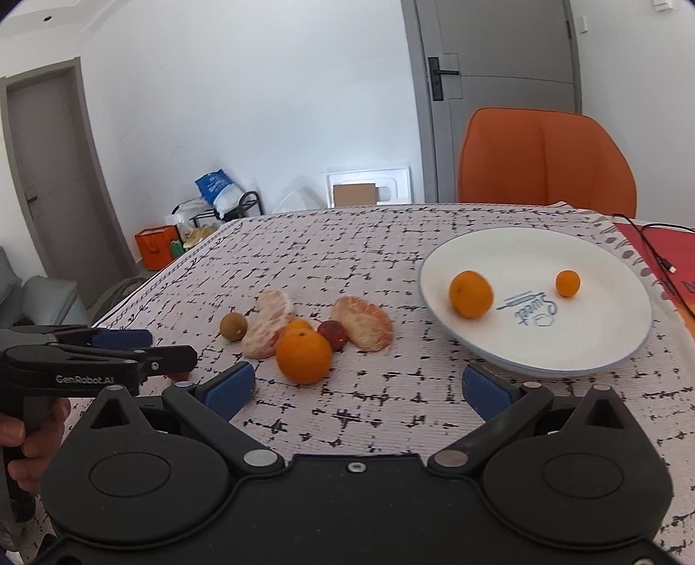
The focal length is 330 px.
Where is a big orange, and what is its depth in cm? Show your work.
Location: (303, 355)
Edges: (280, 335), (326, 375)
Apparent span = √((326 − 280)² + (375 − 335)²) = 61 px
Actual span ≈ 4.4 cm
Depth = focal length × actual span ÷ apparent span = 330 × 4.4 ÷ 61 = 23.8 cm
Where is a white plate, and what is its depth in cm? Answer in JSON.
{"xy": [608, 343], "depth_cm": 18.5}
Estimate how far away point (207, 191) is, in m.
1.77
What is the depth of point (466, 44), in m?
1.19
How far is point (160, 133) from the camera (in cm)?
182.7
